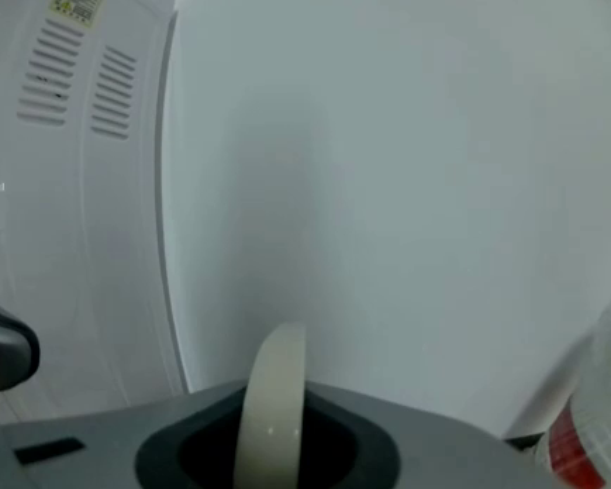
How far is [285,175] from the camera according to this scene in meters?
0.241

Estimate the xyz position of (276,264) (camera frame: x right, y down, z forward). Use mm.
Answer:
(-35, 24, 254)

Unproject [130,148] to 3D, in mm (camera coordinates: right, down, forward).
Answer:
(-214, -131, 206)

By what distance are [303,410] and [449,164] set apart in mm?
265

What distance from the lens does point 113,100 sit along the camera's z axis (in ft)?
0.557

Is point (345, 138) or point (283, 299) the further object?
point (283, 299)

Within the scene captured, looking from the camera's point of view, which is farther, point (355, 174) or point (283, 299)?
point (283, 299)

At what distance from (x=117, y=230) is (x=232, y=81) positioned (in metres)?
0.239

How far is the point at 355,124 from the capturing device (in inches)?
8.82

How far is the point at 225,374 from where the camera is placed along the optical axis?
0.287 metres

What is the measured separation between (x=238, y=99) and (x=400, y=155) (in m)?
0.202

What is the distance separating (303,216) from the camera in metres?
0.243

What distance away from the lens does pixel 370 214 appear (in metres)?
0.233

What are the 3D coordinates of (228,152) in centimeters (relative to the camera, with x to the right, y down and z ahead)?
(-9.2, -11.6, 24.6)

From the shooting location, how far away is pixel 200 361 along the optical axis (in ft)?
0.954

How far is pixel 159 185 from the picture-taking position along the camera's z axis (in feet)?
0.857

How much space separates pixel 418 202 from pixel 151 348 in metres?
0.407

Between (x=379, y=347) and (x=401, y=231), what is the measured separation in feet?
0.470

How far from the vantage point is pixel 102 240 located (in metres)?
0.176

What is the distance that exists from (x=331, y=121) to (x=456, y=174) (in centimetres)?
14.7
